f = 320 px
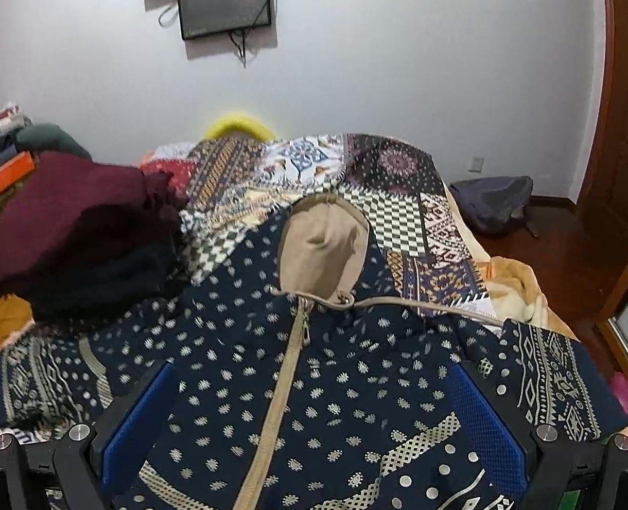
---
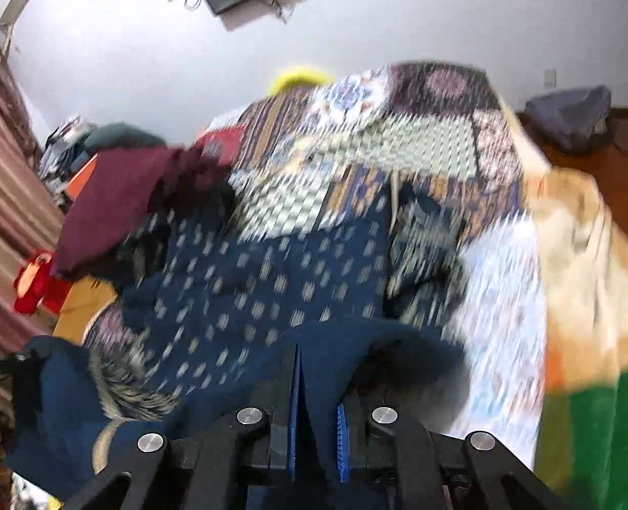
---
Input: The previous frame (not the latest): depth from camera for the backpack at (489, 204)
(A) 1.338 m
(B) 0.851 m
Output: (A)
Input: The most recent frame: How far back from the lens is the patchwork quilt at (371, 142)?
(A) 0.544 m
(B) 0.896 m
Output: (A)
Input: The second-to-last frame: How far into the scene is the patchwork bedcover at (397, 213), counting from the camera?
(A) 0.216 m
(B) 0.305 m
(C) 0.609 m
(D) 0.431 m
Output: (C)
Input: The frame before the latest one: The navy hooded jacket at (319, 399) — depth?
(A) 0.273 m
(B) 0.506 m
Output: (A)
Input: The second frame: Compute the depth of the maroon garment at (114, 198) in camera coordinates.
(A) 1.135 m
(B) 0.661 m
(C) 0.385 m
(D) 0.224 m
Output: (C)
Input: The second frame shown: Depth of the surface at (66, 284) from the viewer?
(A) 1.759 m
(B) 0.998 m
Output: (B)
